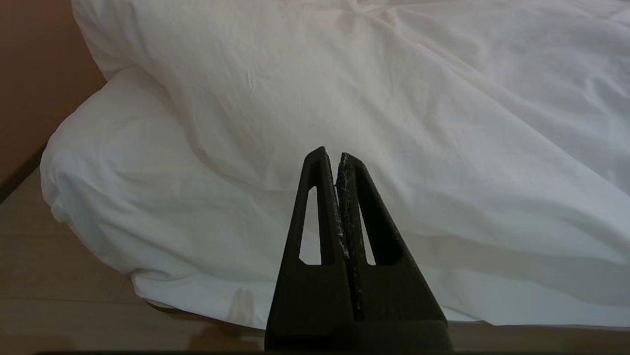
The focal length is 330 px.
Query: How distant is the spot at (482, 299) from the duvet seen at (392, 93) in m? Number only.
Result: 0.334
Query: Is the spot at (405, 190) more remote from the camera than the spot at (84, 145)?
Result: no
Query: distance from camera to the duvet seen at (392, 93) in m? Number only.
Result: 0.316
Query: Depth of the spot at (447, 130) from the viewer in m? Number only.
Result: 0.305
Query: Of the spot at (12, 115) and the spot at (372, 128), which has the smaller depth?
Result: spot at (372, 128)
